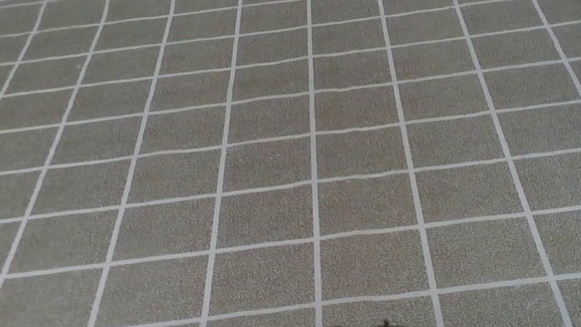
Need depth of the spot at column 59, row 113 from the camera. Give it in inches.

About 17.3in.

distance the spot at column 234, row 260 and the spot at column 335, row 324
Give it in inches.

About 2.3in.

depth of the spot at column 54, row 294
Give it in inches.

About 12.9in.

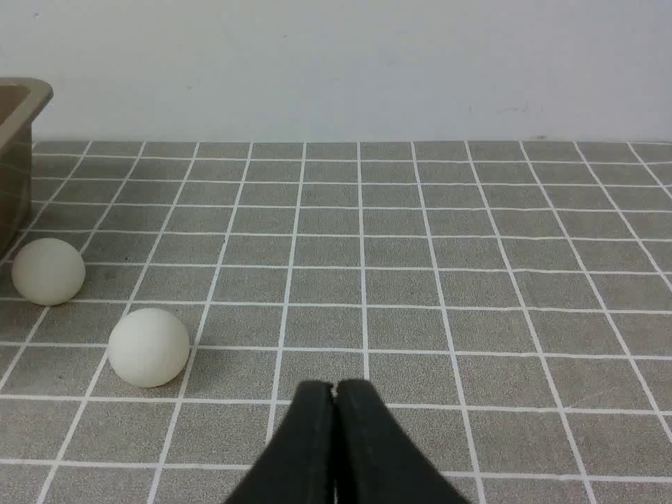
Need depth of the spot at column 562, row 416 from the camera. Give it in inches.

About 12.7in.

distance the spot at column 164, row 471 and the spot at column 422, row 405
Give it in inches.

About 5.1in.

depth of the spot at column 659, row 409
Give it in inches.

About 12.9in.

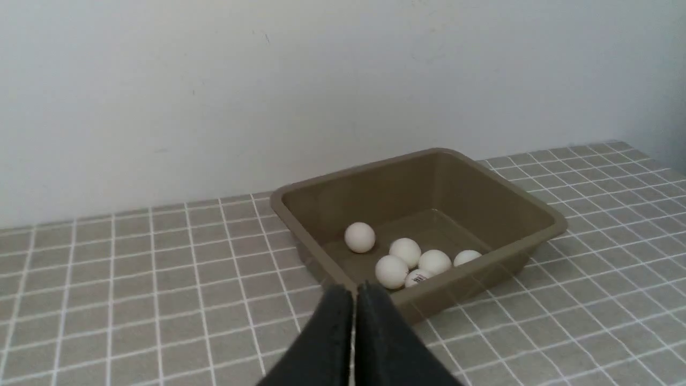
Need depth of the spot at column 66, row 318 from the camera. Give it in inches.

About 20.0in.

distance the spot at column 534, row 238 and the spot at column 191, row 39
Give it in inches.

About 18.2in.

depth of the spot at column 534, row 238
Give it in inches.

About 21.5in.

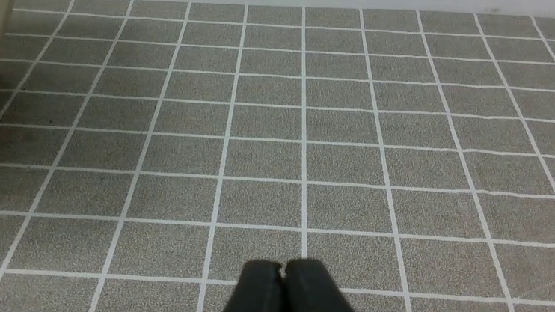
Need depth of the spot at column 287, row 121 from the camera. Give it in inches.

About 17.4in.

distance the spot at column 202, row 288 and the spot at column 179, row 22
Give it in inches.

About 11.3in.

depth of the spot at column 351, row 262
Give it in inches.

About 13.5in.

